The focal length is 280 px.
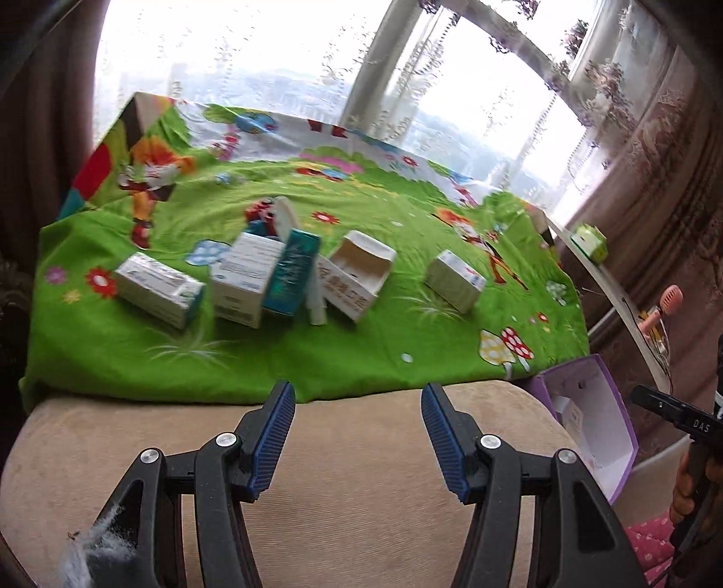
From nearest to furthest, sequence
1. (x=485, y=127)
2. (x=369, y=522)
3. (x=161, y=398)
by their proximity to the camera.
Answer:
(x=369, y=522), (x=161, y=398), (x=485, y=127)

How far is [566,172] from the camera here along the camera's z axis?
64.7 centimetres

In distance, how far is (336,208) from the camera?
0.40 meters

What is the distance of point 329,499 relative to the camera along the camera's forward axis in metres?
0.11

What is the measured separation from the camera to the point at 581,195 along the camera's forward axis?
756 millimetres

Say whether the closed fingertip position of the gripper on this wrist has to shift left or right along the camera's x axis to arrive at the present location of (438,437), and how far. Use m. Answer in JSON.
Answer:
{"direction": "right", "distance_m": 0.029}

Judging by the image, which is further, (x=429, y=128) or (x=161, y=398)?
(x=429, y=128)

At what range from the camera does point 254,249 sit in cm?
20.9

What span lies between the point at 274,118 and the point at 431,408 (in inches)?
25.92

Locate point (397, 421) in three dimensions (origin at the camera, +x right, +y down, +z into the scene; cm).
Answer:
(2.5, 6.7, 16.1)

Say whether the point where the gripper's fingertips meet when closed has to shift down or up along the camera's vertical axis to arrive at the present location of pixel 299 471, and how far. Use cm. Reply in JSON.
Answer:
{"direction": "down", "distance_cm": 4.3}

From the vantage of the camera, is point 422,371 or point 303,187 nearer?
point 422,371

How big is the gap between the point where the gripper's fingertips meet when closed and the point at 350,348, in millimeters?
100

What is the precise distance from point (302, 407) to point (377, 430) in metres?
0.05

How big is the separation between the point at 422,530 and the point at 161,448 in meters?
0.14

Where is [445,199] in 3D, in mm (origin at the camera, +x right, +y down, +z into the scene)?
(221, -280, 625)

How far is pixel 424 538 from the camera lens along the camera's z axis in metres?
0.10

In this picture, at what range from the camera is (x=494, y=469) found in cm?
6.1

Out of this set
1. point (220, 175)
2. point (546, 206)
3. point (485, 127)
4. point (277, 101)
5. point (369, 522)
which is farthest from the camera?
point (546, 206)

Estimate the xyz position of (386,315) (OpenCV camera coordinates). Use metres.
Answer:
(0.030, 0.003, 0.274)

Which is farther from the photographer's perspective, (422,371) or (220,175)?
(220,175)

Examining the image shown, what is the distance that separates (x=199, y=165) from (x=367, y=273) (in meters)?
0.33

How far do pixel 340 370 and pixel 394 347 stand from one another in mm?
64

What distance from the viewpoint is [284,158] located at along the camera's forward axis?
0.49 meters

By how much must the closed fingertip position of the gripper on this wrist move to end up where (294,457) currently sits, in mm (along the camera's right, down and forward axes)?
(-31, 40, -3)

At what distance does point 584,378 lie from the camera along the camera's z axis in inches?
17.14

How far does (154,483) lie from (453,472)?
8.6cm
